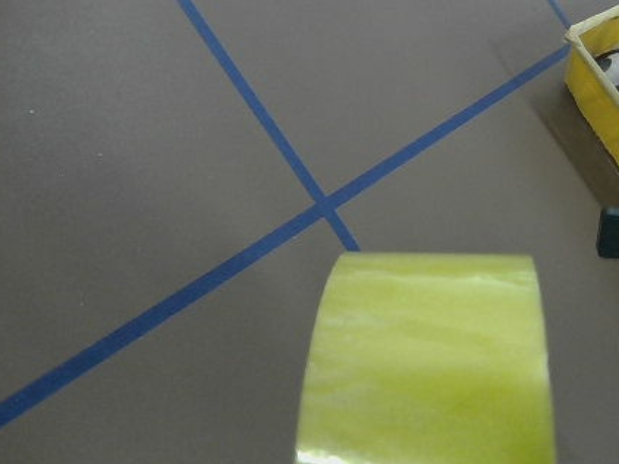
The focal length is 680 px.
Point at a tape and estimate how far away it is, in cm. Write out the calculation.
Location: (427, 383)
Edges: (305, 373), (547, 373)
Size in the image = 547 - 305 = 242 px
Physical size ≈ 5.0 cm
Distance from the camera = focal length · physical size / size in the image = 680 · 5.0 / 242 = 14.0 cm
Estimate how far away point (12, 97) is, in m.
0.383
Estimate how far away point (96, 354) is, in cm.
35.1
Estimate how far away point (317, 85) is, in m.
0.505
